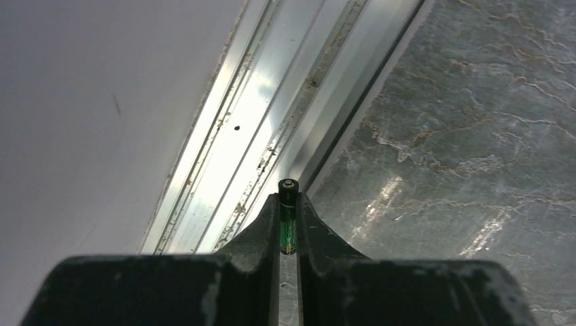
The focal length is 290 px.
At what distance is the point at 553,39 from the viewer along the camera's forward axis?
12.3 cm

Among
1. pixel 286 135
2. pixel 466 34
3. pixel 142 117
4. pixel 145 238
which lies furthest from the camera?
pixel 145 238

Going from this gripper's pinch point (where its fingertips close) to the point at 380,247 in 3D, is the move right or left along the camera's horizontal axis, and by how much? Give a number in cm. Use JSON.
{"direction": "right", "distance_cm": 5.1}

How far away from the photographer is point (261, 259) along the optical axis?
7.1cm

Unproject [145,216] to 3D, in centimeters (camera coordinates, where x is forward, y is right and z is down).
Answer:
(21.2, -10.7, 3.9)

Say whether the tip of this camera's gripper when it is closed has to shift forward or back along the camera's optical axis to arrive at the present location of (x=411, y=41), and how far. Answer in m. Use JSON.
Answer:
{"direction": "back", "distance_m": 0.022}

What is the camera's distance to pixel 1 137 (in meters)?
0.198

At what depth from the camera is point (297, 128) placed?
158 mm

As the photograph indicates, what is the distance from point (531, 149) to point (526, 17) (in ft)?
0.194

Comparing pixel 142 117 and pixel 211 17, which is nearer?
pixel 211 17

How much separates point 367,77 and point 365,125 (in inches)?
0.97

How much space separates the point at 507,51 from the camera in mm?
126

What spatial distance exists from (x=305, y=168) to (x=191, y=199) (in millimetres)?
91

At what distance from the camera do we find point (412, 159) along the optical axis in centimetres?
14.4

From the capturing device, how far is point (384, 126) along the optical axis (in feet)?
0.459

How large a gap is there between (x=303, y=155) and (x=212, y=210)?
0.275 feet

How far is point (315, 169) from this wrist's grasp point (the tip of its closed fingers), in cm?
2.6

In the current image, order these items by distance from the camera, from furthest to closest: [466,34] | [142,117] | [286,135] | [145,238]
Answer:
1. [145,238]
2. [142,117]
3. [286,135]
4. [466,34]

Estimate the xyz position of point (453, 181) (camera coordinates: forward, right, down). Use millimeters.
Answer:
(147, 81, 9)

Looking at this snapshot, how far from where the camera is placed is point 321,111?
0.152m

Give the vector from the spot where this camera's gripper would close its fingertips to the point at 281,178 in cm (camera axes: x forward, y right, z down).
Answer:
(2.0, -0.4, -1.0)

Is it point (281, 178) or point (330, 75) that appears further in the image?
point (281, 178)

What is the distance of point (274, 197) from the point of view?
13.5cm

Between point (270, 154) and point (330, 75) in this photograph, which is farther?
point (270, 154)

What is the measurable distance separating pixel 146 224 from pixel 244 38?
14.9 centimetres

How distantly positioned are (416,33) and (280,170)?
3.75 inches

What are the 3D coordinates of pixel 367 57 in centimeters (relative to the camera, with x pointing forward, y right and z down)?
(14.1, 3.6, -5.1)
